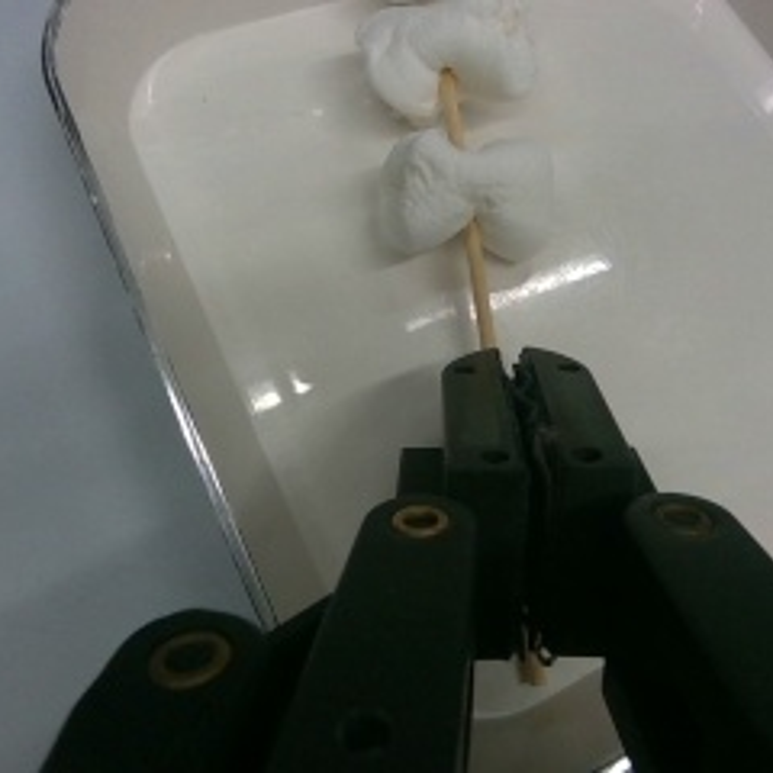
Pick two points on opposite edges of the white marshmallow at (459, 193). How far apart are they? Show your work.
Physical size ~ 3.0 cm
Edges: (380, 189), (550, 199)
Apparent size = sqrt((550 - 380)**2 + (199 - 189)**2) = 170 px
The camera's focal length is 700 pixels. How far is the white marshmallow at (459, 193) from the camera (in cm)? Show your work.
Distance from the camera = focal length * physical size / apparent size = 700 * 3.0 / 170 = 12.4 cm
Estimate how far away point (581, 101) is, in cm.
14.5
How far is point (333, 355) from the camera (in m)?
0.118
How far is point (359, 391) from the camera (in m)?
0.117
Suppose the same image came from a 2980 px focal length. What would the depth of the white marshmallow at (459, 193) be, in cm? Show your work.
Distance from the camera = focal length * physical size / apparent size = 2980 * 3.0 / 170 = 52.6 cm
